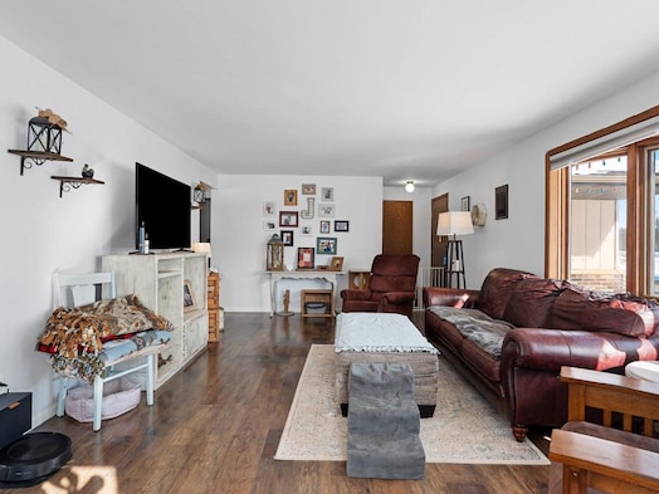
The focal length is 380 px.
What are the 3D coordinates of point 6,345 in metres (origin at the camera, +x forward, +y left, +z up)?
(2.31, 1.87, -0.57)

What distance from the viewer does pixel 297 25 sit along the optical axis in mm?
1961

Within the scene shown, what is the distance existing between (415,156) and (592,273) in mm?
2455

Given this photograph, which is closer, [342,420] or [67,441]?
[67,441]

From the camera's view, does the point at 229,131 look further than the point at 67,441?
Yes

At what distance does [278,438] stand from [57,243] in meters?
2.00

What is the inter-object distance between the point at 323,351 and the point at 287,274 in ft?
6.82

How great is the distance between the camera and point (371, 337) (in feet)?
9.10

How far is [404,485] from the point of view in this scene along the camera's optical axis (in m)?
1.85

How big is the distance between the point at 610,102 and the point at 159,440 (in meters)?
3.84

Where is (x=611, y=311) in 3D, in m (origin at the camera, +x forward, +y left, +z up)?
(2.29, -1.74, -0.39)

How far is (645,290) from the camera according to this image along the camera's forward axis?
2.81 meters

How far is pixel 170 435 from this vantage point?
2.38 m

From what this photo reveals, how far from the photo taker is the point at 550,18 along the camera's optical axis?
1818mm

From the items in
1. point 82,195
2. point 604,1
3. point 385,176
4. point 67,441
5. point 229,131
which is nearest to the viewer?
point 604,1

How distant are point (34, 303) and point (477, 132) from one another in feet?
12.8

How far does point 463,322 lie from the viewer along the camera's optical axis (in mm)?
3324

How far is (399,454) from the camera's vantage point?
190 cm

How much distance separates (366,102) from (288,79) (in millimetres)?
701

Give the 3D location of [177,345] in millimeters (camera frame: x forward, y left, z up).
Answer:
(3558, 1372, -893)

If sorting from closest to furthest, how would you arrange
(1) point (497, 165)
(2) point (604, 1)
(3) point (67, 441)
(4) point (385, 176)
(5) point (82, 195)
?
1. (2) point (604, 1)
2. (3) point (67, 441)
3. (5) point (82, 195)
4. (1) point (497, 165)
5. (4) point (385, 176)

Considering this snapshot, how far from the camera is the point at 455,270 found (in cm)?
538

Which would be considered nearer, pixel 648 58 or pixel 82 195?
pixel 648 58
